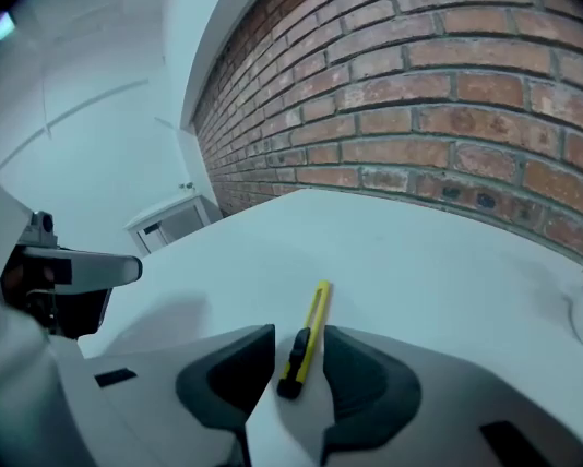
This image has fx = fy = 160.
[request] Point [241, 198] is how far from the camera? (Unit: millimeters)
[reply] 1052
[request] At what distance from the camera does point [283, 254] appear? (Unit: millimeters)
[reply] 217
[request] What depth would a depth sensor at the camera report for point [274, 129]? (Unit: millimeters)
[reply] 522
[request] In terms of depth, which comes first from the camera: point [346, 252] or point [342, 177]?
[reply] point [346, 252]
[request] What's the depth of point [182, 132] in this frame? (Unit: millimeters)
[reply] 1423
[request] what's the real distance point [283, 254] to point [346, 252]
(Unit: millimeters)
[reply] 82
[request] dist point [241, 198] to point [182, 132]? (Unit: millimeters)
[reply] 1205
